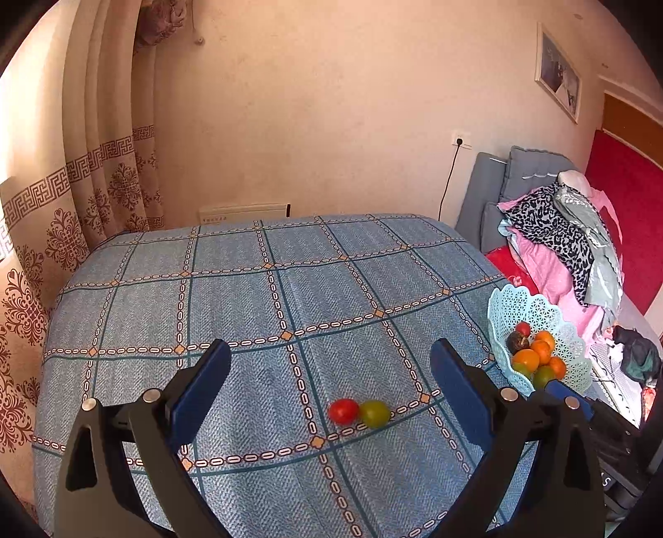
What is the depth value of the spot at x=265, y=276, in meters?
0.361
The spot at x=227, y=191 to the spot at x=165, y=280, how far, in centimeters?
82.6
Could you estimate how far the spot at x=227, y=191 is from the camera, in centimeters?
102.6
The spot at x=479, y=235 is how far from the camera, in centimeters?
143.3
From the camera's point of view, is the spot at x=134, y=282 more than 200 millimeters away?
yes
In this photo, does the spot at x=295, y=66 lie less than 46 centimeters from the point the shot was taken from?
no
